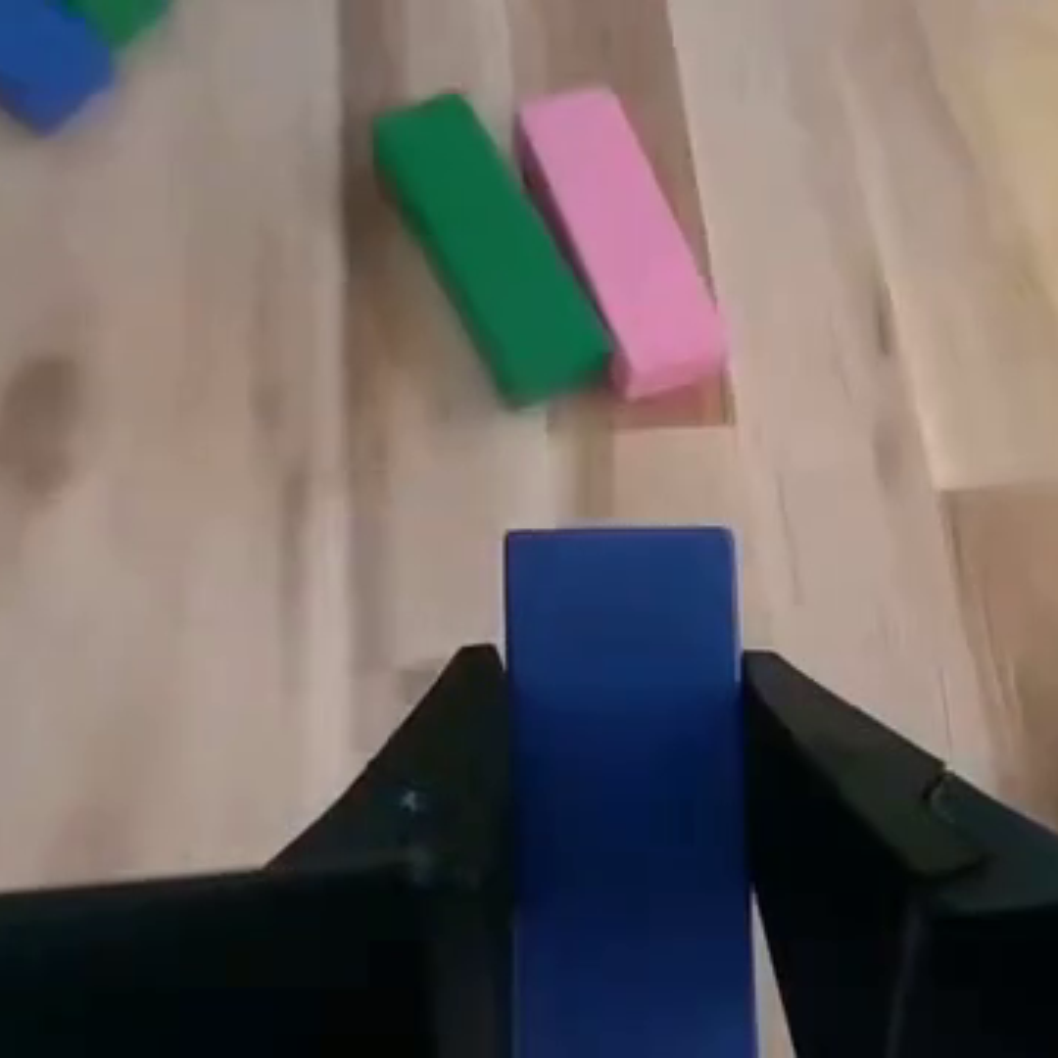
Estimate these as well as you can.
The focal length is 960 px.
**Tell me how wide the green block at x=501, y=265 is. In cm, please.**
2.6

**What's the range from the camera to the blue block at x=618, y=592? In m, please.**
0.092

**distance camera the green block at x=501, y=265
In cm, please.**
20.8

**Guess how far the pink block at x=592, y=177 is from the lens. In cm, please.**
21.8

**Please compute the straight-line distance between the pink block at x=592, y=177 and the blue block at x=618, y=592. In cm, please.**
15.3

